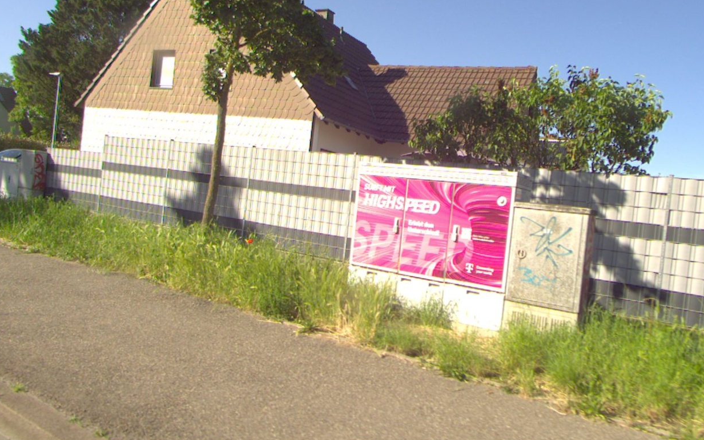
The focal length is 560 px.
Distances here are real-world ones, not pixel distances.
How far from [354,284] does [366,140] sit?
13.0 metres

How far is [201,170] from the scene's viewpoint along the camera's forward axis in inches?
481

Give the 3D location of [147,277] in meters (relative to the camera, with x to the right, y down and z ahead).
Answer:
(-2.46, 0.66, 7.06)

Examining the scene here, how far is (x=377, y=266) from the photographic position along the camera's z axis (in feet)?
21.5

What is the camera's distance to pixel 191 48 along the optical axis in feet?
55.4

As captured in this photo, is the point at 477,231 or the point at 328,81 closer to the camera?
the point at 477,231

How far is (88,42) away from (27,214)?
34089mm

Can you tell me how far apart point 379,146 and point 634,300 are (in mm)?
12399

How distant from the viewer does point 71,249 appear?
7926 millimetres

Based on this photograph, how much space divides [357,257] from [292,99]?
9.22 meters

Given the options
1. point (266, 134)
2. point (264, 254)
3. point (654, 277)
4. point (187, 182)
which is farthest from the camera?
point (266, 134)

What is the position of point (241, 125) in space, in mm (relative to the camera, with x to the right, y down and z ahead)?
(-3056, -2534, 15952)

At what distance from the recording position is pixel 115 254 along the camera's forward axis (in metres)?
7.75

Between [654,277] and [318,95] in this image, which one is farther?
[318,95]

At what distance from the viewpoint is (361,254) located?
676 cm

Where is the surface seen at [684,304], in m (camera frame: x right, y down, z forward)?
(4.21, 1.03, 6.84)

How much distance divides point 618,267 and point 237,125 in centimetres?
1146

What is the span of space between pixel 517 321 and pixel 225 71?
504cm

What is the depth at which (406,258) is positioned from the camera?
6.42 meters

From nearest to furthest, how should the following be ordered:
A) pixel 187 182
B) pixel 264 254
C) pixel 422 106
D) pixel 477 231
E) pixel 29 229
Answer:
pixel 477 231, pixel 264 254, pixel 29 229, pixel 187 182, pixel 422 106

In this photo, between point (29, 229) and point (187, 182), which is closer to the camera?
point (29, 229)

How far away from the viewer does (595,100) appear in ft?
26.0

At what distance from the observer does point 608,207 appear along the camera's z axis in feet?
24.3
